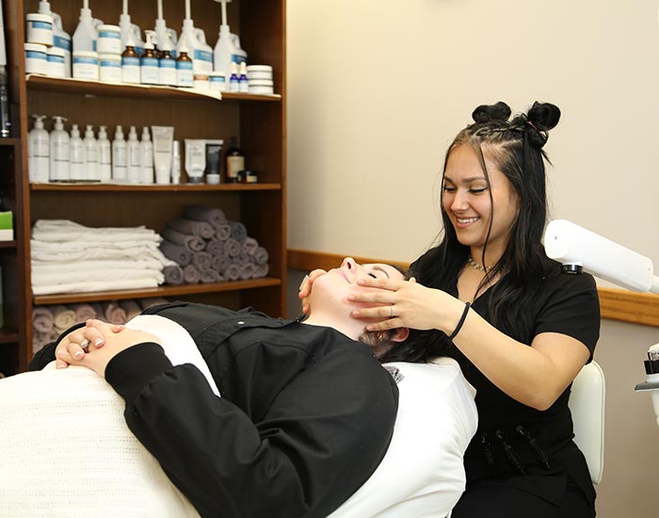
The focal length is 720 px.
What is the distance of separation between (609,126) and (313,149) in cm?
149

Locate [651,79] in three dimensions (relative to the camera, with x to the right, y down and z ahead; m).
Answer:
(0.86, -0.48, 1.92)

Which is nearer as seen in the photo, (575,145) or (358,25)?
(575,145)

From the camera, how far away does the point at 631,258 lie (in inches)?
45.8

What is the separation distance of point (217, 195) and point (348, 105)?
79cm

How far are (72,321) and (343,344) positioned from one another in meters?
1.82

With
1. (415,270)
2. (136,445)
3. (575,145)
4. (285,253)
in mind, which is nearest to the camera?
(136,445)

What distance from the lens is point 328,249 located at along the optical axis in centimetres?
319

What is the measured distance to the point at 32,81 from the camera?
8.34 ft

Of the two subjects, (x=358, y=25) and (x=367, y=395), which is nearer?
(x=367, y=395)

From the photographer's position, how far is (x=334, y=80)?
309 cm

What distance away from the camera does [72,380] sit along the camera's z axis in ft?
3.55

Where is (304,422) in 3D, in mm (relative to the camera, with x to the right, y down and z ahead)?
(-36, 234, 1030)

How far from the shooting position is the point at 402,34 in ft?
8.91

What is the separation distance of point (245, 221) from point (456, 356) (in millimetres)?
2019

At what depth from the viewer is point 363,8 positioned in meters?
2.90

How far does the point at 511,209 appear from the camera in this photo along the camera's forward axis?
160cm

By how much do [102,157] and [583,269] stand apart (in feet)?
7.21

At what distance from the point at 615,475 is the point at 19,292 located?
205 centimetres

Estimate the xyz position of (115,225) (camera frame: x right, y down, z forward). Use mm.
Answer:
(-934, -146, 3143)

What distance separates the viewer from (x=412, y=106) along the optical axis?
2680 mm

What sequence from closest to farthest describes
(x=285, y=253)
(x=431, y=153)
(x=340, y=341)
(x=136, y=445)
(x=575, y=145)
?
1. (x=136, y=445)
2. (x=340, y=341)
3. (x=575, y=145)
4. (x=431, y=153)
5. (x=285, y=253)

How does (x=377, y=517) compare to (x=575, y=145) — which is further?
(x=575, y=145)
